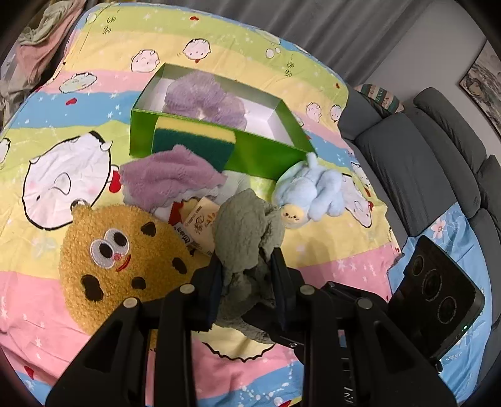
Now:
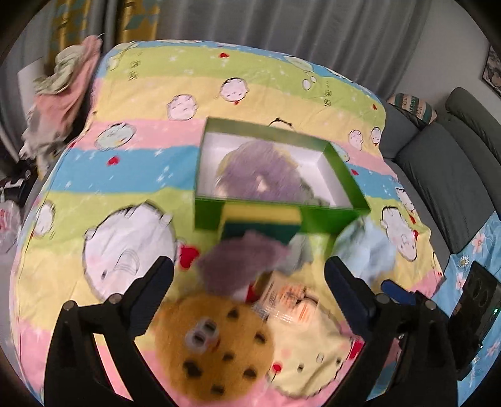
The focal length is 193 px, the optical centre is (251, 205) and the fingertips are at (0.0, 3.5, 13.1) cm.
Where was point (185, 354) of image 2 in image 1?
[87, 265]
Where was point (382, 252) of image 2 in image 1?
[329, 188]
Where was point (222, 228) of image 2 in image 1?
[153, 142]
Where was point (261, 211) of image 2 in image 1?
[194, 126]
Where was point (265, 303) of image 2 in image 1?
[189, 227]
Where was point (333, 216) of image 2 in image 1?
[274, 156]
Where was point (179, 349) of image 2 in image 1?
[81, 257]
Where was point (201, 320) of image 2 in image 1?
[112, 229]
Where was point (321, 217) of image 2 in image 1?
[261, 156]
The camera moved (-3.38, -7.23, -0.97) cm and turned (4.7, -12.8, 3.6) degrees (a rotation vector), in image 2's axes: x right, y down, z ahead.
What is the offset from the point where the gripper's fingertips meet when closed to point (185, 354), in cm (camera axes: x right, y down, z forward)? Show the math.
Same point in image 1: (87, 265)
Lens distortion: too large to triangulate
Depth ≈ 12.5 cm
Right of the camera ≈ -5.8 cm
Down from the camera ≈ 13.3 cm
Offset = (right, down, depth) - fingertips = (-5.8, 13.3, 12.5) - (0.0, 3.5, 13.1) = (-5.8, 9.8, -0.6) cm
If I closed now, would that point be between the fingertips? no
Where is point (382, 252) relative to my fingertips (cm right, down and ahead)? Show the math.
Same point in image 1: (329, 188)
Lens distortion: too large to triangulate
Depth ≈ 21.6 cm
Right of the camera ≈ 18.2 cm
Down from the camera ≈ 6.6 cm
Offset = (right, down, depth) - fingertips = (18.2, 6.6, 21.6) - (0.0, 3.5, 13.1) = (18.2, 3.1, 8.5) cm
If I closed now, would that point be between the fingertips? no
